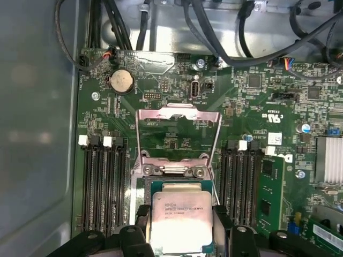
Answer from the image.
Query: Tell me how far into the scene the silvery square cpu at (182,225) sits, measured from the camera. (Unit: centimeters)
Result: approx. 15.1 centimeters
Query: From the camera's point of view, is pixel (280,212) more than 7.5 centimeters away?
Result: yes
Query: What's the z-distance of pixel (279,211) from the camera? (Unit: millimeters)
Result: approx. 165 millimeters
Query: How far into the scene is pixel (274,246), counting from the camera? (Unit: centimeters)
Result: approx. 10.3 centimeters
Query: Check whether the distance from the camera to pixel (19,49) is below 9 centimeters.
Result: no
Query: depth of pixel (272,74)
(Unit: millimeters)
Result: approx. 199 millimeters
